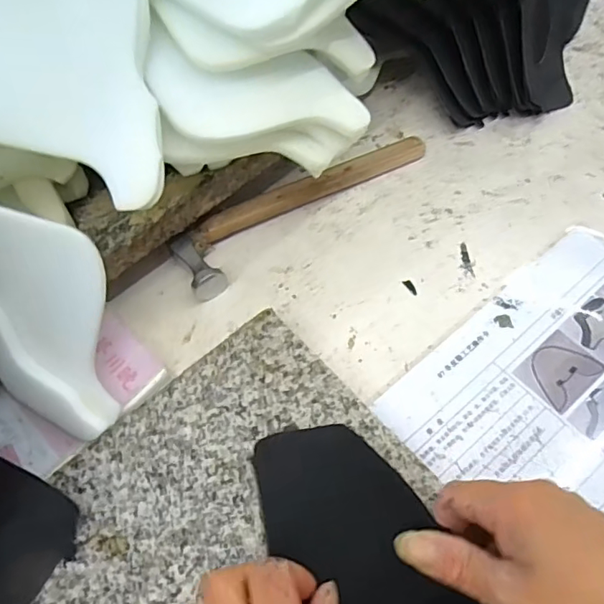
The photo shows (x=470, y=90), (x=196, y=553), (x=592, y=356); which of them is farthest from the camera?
(x=470, y=90)

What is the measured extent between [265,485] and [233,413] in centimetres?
5.4

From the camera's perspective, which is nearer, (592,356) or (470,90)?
(592,356)

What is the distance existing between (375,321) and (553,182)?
0.20m

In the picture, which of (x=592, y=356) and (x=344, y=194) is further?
(x=344, y=194)

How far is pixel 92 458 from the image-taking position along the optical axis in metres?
0.35

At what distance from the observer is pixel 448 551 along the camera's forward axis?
0.822 ft

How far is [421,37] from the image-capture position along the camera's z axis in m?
0.48

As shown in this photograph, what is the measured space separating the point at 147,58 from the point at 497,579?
0.36 metres

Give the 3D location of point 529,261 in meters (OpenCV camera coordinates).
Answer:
(0.177, -0.032, 0.416)

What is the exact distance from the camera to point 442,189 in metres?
0.47

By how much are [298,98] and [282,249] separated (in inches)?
4.78

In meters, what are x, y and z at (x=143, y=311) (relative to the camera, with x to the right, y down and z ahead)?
(-0.125, 0.008, 0.422)

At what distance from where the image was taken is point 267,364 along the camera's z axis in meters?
0.37

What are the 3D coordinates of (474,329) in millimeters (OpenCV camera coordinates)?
(127, 20, 392)

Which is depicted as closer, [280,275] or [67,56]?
[67,56]

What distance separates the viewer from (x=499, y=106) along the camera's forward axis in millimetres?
482

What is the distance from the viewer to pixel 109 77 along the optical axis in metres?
0.33

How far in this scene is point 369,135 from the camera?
0.51 meters

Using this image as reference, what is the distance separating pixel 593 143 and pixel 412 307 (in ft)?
0.77

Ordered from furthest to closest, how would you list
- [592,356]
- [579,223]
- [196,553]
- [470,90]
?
[470,90]
[579,223]
[592,356]
[196,553]

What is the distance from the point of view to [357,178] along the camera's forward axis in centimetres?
47.0

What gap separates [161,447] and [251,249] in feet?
0.60
